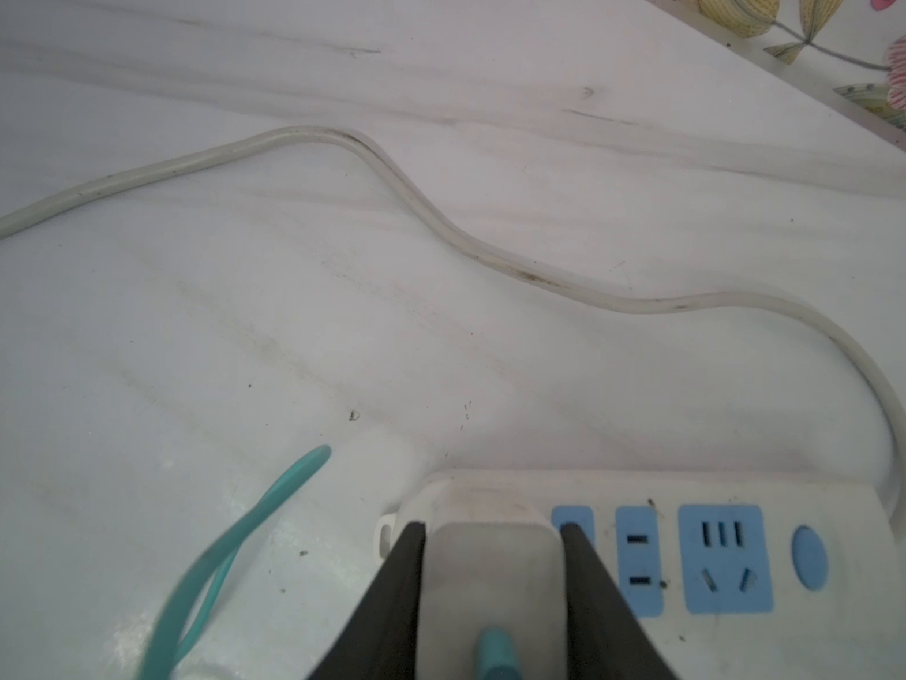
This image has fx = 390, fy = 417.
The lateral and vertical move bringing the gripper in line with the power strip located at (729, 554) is 8.8cm to the right and 4.6cm down.
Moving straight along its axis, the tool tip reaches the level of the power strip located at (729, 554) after 3.3cm.
